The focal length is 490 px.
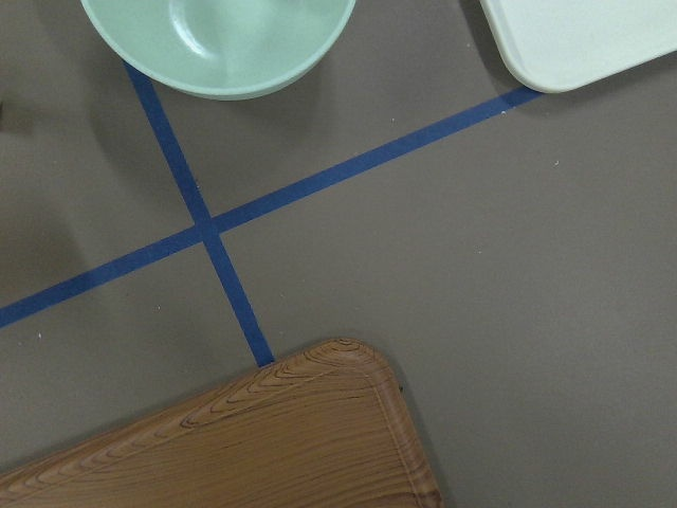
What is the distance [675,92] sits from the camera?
12.02 inches

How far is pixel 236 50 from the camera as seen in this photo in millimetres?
275

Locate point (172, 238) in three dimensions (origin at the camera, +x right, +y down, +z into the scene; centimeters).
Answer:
(-9.4, -1.0, 28.0)

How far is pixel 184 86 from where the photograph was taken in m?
0.226

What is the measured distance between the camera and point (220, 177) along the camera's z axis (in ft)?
0.925

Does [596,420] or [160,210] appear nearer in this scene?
[160,210]

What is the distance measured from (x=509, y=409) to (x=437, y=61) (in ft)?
0.695

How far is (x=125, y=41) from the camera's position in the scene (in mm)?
233

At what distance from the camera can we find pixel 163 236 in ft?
0.916

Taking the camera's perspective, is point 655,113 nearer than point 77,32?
No

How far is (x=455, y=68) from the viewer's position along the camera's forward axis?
11.54 inches

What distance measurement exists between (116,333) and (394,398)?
0.161m

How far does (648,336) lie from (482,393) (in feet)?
0.364

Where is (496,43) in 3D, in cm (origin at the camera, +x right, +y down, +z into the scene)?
(9.4, -12.6, 29.2)

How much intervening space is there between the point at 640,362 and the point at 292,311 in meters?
0.216

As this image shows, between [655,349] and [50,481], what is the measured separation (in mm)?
358

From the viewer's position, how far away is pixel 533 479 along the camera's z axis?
296mm

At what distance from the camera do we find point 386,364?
11.08 inches

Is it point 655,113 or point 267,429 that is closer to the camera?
point 267,429

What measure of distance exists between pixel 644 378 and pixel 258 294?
0.242 metres

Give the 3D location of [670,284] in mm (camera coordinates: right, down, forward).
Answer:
(206, 17, 304)
